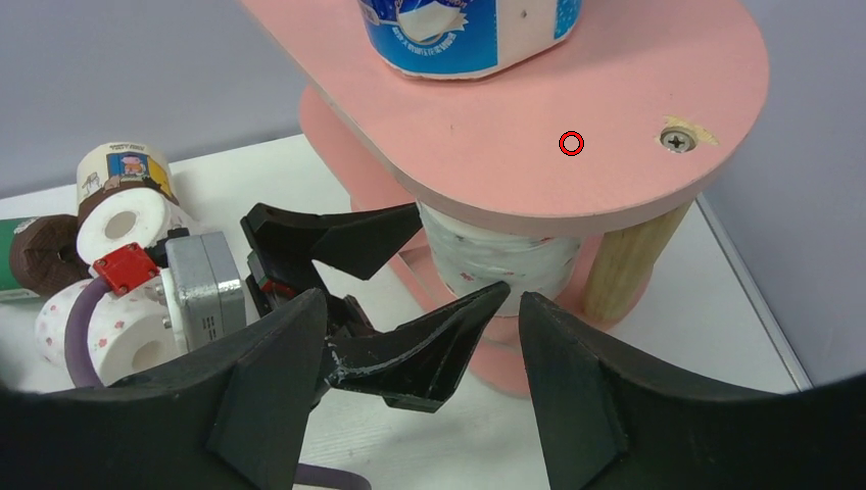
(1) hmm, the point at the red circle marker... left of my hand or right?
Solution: right
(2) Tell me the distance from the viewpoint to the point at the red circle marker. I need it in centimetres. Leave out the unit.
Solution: 17.6
